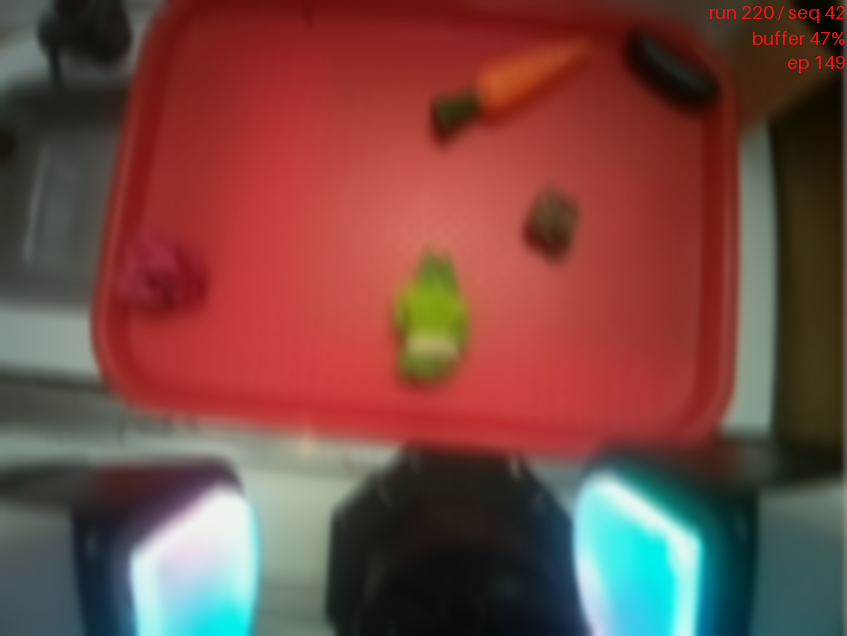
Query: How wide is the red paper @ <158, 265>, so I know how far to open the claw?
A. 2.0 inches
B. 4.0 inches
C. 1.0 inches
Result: A. 2.0 inches
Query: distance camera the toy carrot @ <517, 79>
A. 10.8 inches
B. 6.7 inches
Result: A. 10.8 inches
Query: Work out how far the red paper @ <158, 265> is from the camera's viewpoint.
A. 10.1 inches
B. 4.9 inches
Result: A. 10.1 inches
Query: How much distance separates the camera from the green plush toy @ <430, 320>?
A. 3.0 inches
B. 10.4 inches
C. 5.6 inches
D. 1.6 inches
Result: B. 10.4 inches
